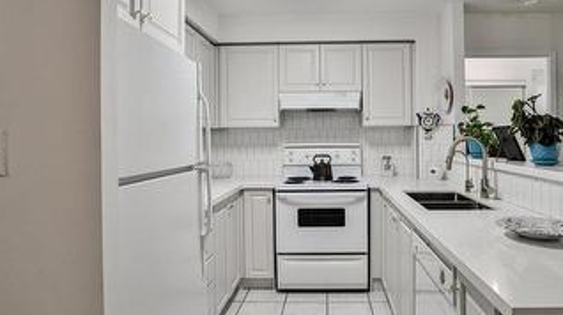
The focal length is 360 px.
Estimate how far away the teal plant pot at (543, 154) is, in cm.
187.2
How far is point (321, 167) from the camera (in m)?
3.49
